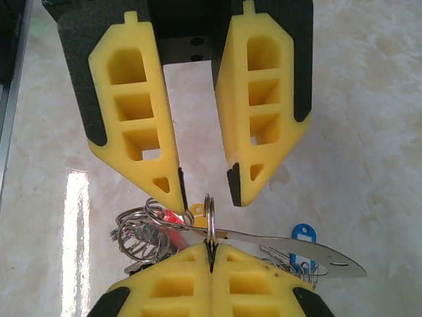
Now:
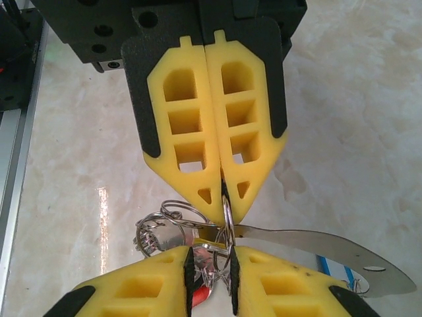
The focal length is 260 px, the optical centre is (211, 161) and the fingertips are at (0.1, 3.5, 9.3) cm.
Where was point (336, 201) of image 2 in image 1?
[317, 192]
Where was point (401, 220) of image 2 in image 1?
[373, 212]
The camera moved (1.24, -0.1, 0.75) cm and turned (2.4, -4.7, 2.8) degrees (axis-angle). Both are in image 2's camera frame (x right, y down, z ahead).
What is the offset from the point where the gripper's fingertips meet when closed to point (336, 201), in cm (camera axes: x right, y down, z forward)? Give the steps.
Match in image 1: (317, 192)
Lens distortion: small
Corrected for the turn = (317, 192) rotated by (-2.4, 4.7, -2.8) degrees = (345, 199)
Shift in x = 345 - 336 = 9 px, too small to triangulate
Estimated depth: about 25.4 cm
Right of the camera = (x - centre x) * depth / focal length = (336 - 211) * 25.4 / 260 = 12.2 cm
Down from the camera = (y - centre y) * depth / focal length = (201 - 161) * 25.4 / 260 = 3.9 cm
From the fingertips = (right, down, depth) - fingertips = (12.2, 3.9, 25.4) - (0.1, 3.5, 9.3) = (12.1, 0.4, 16.1) cm
Between the fingers? no
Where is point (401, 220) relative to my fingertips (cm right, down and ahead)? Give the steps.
Match in image 1: (373, 212)
Lens distortion: small
Corrected for the turn = (373, 212) rotated by (-2.4, 4.7, -2.8) degrees = (409, 218)
Shift in x = 409 - 401 = 8 px, too small to triangulate
Estimated depth: about 24.3 cm
Right of the camera: about 18.1 cm
Down from the camera: about 5.6 cm
From the fingertips = (right, down, depth) - fingertips = (18.1, 5.6, 24.3) - (0.1, 3.5, 9.3) = (18.0, 2.1, 15.0) cm
Between the fingers? no
